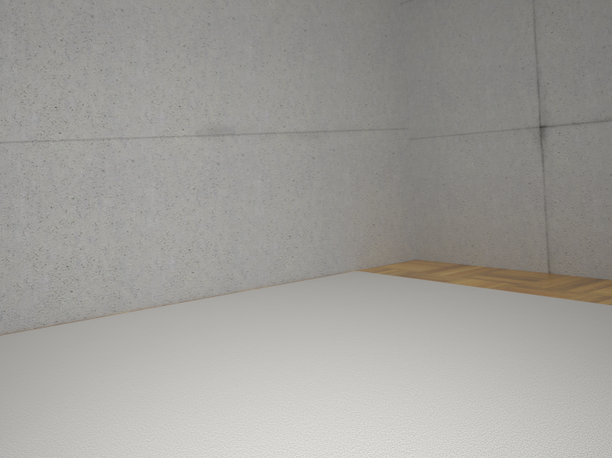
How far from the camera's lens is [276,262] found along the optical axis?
18.4 feet

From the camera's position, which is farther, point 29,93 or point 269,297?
point 269,297

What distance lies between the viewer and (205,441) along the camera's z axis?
252 centimetres

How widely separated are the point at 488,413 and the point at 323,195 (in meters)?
3.41

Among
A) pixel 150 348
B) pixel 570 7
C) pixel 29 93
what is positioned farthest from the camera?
pixel 570 7

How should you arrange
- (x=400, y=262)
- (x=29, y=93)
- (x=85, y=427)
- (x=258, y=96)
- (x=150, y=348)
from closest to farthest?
(x=85, y=427) → (x=150, y=348) → (x=29, y=93) → (x=258, y=96) → (x=400, y=262)

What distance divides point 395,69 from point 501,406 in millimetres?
4141

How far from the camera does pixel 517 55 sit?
5319 millimetres

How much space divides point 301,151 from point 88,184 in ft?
5.75

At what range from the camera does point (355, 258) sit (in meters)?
6.06

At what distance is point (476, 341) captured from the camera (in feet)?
11.7

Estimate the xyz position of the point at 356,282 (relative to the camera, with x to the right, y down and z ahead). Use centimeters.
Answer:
(39, 41, 546)

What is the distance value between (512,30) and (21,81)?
3.53 meters

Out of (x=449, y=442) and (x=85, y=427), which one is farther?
(x=85, y=427)

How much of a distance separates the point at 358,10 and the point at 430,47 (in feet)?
2.29

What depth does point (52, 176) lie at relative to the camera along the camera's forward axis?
4.58m

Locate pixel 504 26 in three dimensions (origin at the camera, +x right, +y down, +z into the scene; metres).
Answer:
(1.52, -1.55, 5.38)

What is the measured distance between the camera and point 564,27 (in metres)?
4.97

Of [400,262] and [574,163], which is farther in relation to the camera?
[400,262]

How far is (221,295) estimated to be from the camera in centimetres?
533

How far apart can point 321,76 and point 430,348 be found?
9.76ft

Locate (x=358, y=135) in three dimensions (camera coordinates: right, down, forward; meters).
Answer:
(0.45, -0.80, 6.03)

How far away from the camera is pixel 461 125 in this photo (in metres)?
5.85
